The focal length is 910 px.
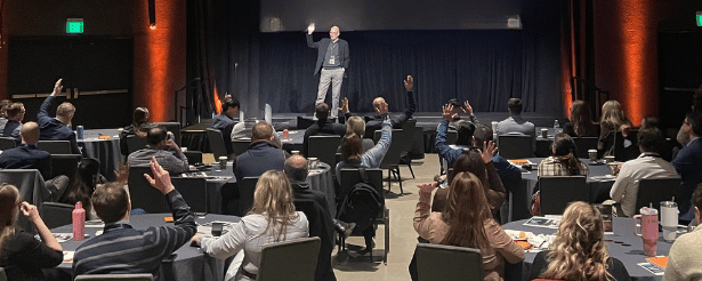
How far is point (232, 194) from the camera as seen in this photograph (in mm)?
7441

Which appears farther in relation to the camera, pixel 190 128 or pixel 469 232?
pixel 190 128

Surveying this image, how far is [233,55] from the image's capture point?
57.1 ft

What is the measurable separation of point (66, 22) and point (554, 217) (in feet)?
37.3

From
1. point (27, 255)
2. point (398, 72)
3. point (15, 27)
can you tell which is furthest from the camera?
point (398, 72)

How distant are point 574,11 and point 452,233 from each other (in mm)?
11829

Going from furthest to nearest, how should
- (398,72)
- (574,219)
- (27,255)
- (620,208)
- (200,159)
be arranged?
1. (398,72)
2. (200,159)
3. (620,208)
4. (27,255)
5. (574,219)

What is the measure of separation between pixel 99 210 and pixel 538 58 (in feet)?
44.9

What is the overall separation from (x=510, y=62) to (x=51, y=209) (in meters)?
12.6

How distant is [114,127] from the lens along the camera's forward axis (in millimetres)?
15999

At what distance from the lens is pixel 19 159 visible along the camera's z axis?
785 cm

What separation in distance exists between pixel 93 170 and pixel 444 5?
438 inches

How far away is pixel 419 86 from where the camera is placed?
58.2 feet

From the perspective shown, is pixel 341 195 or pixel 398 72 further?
pixel 398 72

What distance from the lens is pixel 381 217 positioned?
7619 mm

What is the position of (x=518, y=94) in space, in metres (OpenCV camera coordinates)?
(3.24, -0.89, 17.40)

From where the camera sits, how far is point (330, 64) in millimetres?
15570

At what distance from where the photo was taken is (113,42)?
15.9m

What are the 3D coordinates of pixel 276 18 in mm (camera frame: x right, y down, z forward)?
(-1381, -2271, 16971)

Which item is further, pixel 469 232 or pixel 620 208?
pixel 620 208

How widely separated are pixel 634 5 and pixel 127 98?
343 inches

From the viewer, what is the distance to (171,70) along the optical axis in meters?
16.1

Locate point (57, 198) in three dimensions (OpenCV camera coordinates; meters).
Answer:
(-2.45, 0.48, 7.76)
